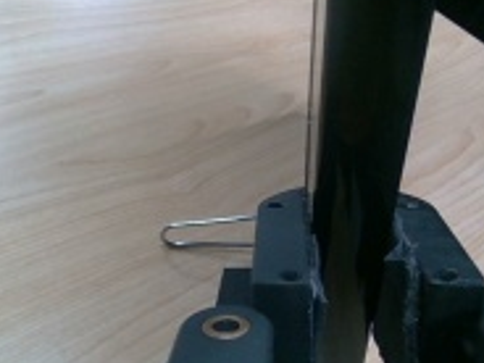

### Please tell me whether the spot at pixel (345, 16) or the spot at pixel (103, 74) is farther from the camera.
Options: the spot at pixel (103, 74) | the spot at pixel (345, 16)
the spot at pixel (103, 74)

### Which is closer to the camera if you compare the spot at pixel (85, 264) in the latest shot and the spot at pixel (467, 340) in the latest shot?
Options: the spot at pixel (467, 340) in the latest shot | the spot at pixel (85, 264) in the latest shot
the spot at pixel (467, 340) in the latest shot

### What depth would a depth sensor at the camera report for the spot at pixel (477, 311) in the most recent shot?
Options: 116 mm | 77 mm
77 mm

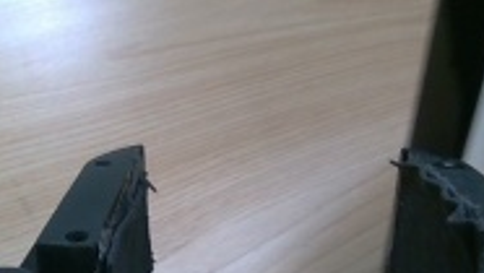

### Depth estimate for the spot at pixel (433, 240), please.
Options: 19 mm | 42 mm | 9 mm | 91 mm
91 mm

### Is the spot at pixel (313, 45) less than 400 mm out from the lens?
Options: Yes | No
Yes

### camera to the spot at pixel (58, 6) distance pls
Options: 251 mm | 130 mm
251 mm

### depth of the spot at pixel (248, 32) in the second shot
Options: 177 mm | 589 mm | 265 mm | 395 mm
265 mm

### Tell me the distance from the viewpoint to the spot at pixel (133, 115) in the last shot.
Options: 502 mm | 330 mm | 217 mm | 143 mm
217 mm

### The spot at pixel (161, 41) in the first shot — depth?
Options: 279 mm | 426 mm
426 mm

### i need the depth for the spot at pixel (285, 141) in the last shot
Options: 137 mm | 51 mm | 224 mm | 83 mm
224 mm

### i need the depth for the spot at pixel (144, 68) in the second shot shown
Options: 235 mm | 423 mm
235 mm

